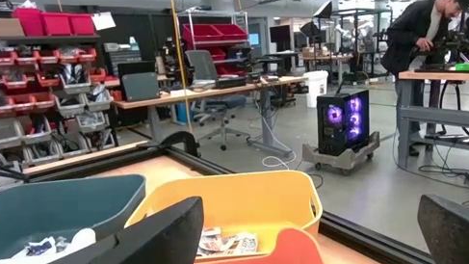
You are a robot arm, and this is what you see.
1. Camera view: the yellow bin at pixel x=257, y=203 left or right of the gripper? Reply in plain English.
The side of the gripper that the yellow bin is on is the left.
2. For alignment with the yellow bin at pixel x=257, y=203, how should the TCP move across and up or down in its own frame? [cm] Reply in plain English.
Aligning the claw with the yellow bin at pixel x=257, y=203 in the gripper's frame takes 4.1 cm left and 16.7 cm down.
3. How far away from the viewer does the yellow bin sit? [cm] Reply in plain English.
From where the picture was taken, the yellow bin is about 44.4 cm away.
